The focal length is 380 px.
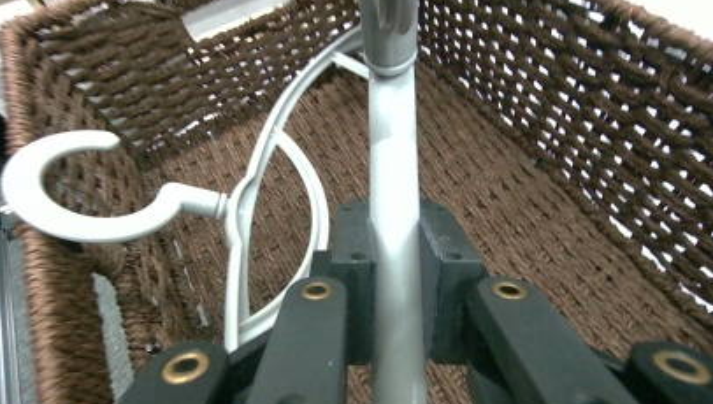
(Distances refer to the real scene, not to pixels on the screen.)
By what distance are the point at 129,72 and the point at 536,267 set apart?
289 mm

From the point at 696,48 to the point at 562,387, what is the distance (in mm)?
170

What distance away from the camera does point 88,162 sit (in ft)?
0.667

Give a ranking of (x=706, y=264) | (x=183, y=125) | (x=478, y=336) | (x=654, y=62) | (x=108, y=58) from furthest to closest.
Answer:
(x=183, y=125) → (x=108, y=58) → (x=706, y=264) → (x=654, y=62) → (x=478, y=336)

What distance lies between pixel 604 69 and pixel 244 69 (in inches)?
9.39

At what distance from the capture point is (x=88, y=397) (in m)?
0.121

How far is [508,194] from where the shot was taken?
0.840 feet

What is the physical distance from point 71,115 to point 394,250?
0.220m

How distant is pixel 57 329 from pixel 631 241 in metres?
0.282

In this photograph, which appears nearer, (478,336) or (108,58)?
(478,336)

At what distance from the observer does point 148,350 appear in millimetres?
166

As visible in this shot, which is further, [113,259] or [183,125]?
[183,125]

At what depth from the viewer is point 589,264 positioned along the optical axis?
22.6cm

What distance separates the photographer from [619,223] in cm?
22.9

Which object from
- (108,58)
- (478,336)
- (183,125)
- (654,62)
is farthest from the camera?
(183,125)

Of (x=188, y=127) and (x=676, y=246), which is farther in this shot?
(x=188, y=127)

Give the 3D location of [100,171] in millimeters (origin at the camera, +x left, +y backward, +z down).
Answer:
(142, -210, -17)

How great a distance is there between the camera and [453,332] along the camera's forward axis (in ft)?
0.263

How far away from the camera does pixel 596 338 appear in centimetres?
20.4

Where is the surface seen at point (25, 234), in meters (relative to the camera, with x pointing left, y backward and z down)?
(0.124, -0.141, 0.012)

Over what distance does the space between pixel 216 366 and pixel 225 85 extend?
275mm

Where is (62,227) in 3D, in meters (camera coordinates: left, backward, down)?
(0.106, -0.136, 0.009)

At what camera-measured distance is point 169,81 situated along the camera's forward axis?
26.9 cm
